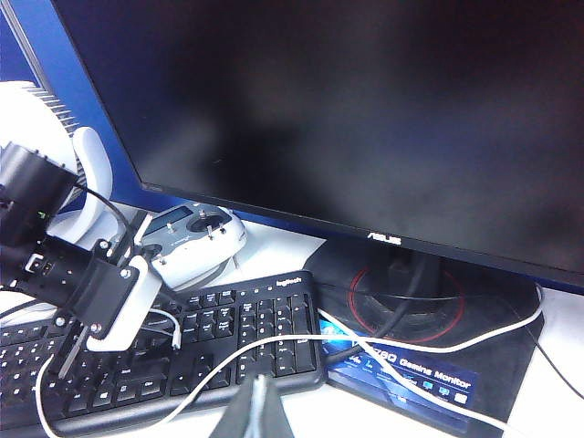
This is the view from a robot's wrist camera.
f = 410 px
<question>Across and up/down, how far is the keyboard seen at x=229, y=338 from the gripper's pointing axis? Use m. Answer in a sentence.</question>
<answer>It's 0.067 metres left and 0.252 metres down.</answer>
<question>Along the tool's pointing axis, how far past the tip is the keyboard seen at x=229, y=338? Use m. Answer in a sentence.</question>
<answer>It's 0.239 metres.</answer>
